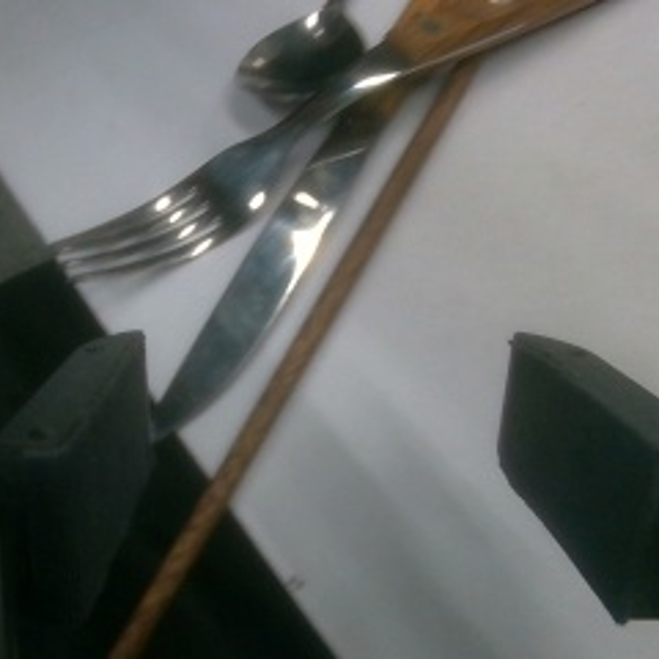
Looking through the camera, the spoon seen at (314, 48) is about 17 centimetres away.
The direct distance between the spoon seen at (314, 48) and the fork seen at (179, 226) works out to 7 centimetres.
